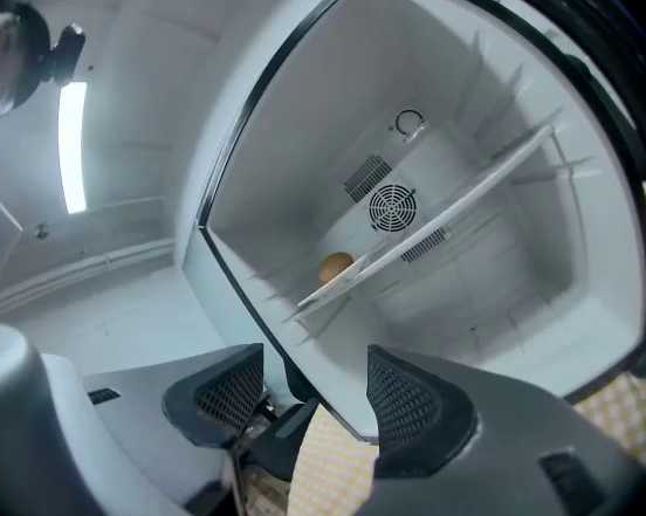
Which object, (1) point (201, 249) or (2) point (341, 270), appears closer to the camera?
(2) point (341, 270)

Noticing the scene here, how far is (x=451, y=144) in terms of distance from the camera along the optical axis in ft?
0.73

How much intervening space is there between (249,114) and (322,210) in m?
0.24

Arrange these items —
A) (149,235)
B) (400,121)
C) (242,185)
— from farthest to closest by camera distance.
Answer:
(149,235) > (400,121) > (242,185)

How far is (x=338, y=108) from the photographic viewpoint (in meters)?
0.20

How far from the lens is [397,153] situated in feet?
0.89

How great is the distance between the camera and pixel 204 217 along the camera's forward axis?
242 mm

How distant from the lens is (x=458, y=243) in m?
0.26

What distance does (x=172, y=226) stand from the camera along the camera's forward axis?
2.07 meters

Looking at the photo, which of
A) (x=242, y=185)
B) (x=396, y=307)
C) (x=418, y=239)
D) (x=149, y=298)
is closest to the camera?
(x=418, y=239)

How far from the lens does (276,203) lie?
0.30 m

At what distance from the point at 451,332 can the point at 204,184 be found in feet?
6.66

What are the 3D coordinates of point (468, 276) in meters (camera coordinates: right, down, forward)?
(0.253, 0.031, 0.263)

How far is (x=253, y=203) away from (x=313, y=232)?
15.6 centimetres

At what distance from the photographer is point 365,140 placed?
28.1cm

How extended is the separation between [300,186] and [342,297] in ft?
0.74

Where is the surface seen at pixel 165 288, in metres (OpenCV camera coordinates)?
(-2.235, 0.433, 1.970)

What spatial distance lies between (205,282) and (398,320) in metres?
2.27

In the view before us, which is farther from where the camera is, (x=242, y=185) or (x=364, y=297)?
(x=364, y=297)

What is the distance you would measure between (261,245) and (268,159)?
139 mm

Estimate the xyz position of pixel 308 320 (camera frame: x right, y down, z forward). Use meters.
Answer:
(-0.022, 0.097, 0.267)

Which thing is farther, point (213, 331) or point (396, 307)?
point (213, 331)

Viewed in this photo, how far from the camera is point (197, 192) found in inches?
61.35
